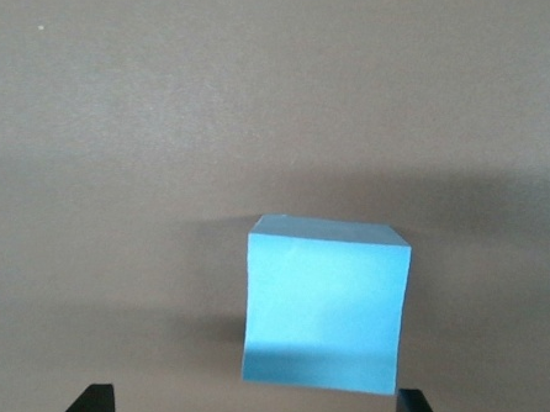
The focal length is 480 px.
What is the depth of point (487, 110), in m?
0.222
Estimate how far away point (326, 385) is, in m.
0.180
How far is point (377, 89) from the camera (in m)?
0.223
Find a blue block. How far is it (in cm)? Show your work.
Position in the image: (327, 279)
Endpoints: (248, 296), (401, 311)
Size in pixels = sqrt((401 - 248)**2 + (311 - 296)**2) = 154 px
True size ~ 5.7 cm
Distance = focal length * true size / size in pixels = 480 * 5.7 / 154 = 17.8 cm
